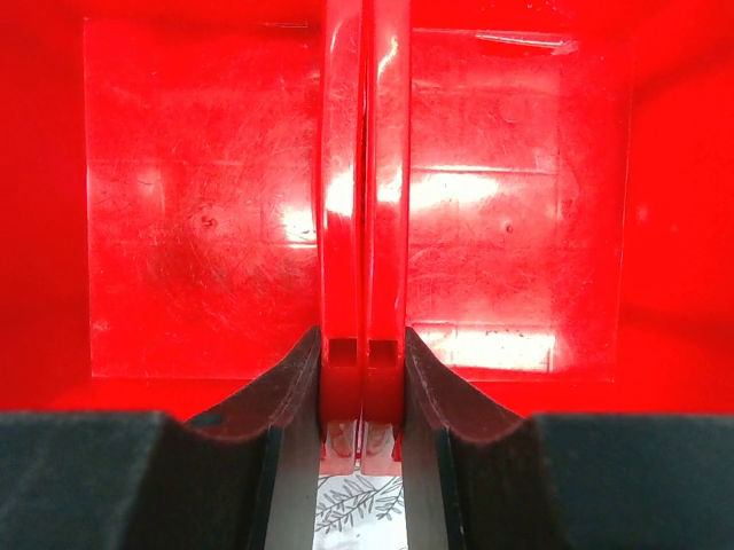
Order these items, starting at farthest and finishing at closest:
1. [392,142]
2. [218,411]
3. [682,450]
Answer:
[392,142]
[218,411]
[682,450]

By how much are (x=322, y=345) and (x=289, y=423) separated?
0.039m

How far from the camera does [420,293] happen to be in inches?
7.28

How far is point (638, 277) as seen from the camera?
0.177 meters

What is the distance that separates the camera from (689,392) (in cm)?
15.2

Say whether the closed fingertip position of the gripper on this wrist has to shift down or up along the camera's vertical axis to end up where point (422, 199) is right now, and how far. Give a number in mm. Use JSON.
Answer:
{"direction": "up", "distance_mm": 51}

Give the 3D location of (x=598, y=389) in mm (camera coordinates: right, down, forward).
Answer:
(97, 46, 188)

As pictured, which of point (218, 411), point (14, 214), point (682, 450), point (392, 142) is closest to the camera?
point (682, 450)

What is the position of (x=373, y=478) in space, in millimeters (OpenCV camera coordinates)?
(3, 85, 192)

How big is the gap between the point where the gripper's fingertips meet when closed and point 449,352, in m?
0.054

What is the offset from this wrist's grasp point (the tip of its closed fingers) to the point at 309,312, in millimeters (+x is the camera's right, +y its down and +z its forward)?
(-22, -6, 34)

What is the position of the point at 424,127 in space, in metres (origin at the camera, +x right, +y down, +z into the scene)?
(0.023, -0.060, 0.178)

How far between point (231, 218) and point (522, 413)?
0.137m

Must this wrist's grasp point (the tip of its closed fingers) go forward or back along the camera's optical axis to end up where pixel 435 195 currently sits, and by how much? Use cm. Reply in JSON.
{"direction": "forward", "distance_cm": 3.2}

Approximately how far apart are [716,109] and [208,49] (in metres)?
0.177

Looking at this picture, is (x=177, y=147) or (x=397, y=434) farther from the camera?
(x=177, y=147)

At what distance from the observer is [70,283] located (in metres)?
0.168

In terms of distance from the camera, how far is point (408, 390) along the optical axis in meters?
0.100

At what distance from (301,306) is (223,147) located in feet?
0.230

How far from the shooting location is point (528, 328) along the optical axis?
0.617 feet

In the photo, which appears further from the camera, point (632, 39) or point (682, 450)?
point (632, 39)

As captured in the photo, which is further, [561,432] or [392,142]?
[392,142]

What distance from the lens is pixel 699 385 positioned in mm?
148

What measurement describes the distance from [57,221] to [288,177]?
84 mm

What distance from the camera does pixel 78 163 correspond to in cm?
17.0

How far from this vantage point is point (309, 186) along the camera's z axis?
17.9 centimetres

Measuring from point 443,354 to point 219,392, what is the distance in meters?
0.092
